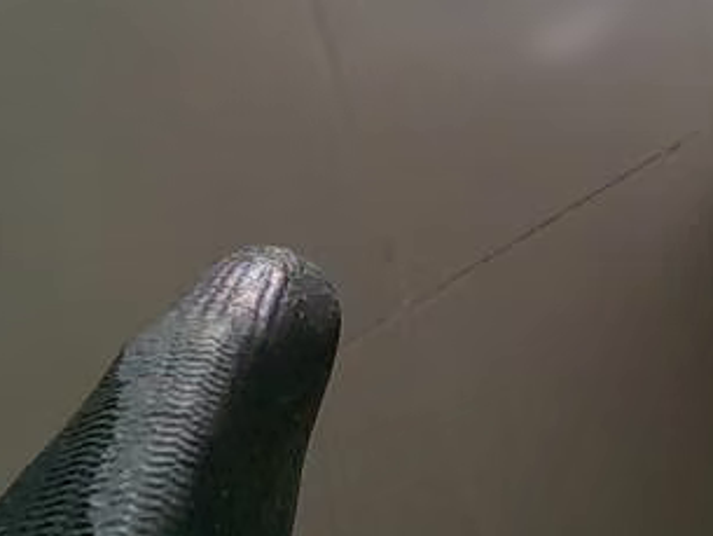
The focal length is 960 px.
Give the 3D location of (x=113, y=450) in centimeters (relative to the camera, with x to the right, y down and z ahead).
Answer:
(-1.6, 1.2, 7.0)

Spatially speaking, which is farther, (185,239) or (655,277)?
(655,277)

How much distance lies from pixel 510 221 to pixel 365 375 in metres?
0.09

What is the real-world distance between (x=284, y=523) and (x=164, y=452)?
23 millimetres

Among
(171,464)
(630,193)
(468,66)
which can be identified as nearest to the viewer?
(171,464)

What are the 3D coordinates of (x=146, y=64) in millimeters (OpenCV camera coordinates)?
(-64, -63, 303)

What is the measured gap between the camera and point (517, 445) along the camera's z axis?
1.424ft

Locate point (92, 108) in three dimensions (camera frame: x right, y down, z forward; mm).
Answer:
(-78, -48, 300)

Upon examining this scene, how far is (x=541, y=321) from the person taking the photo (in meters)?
0.42

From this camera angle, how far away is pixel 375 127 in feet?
1.15

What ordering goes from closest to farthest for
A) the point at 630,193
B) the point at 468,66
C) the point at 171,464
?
1. the point at 171,464
2. the point at 468,66
3. the point at 630,193

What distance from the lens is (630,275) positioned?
44.2 centimetres

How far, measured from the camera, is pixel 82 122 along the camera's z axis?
0.30 meters

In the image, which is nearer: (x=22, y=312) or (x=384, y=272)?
(x=22, y=312)

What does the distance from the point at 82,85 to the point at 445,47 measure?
0.13m

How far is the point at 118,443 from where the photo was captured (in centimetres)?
7.0

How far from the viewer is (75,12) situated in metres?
0.29

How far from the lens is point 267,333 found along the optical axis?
0.09 meters

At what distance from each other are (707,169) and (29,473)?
434 mm

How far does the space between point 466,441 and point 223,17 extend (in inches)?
8.21

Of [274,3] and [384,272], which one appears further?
[384,272]

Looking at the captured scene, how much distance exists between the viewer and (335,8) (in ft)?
1.08

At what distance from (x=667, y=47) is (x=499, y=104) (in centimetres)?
10.1
